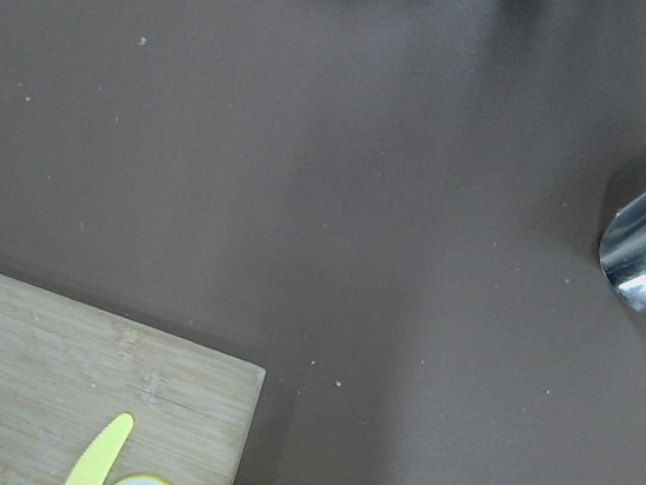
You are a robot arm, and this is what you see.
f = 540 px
The estimated depth of point [510, 389] from the camera is 31cm.
Measured from the camera, the farther of point [527, 383] and point [44, 105] is point [44, 105].
Measured from the camera, point [599, 426] is 31cm away.
Relative to the camera, point [513, 278] sits at a depth of 31cm.
Along the camera's viewing axis, point [42, 7] is 36cm out.
Point [206, 274] lies at a distance from point [527, 383] of about 20cm.
